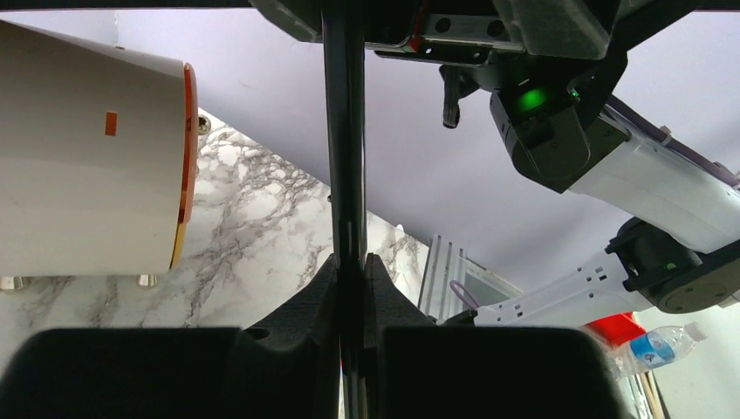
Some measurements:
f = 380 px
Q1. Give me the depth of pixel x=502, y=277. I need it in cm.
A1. Its depth is about 86.2 centimetres.

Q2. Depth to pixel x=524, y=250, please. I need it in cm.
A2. Maybe 80.3 centimetres.

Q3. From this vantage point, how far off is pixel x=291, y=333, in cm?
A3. The camera is 7.4 centimetres from pixel x=291, y=333.

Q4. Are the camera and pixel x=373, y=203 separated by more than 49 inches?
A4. No

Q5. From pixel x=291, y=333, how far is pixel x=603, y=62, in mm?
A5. approx 236 millimetres

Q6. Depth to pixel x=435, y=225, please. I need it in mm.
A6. About 816 millimetres from the camera.

